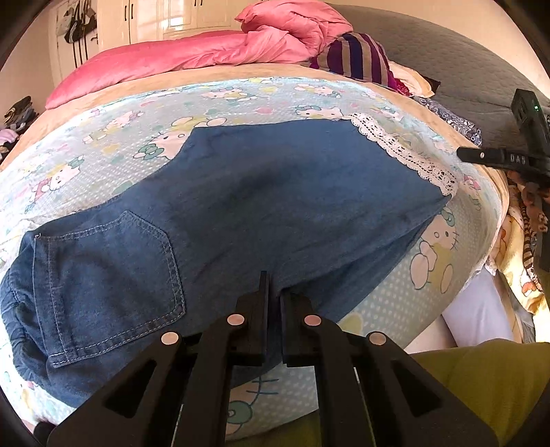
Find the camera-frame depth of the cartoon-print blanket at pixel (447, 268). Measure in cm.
About 16.1 cm.
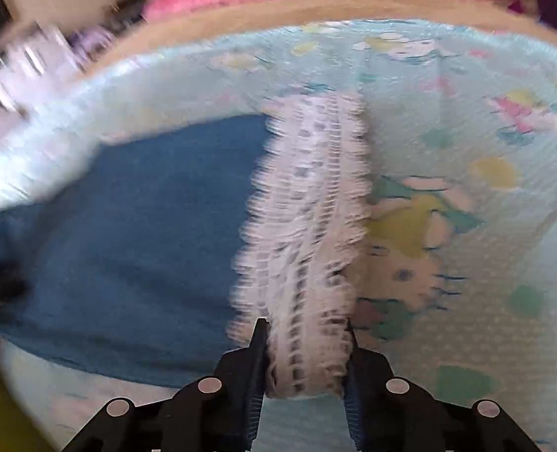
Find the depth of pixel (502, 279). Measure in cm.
About 11.9 cm.
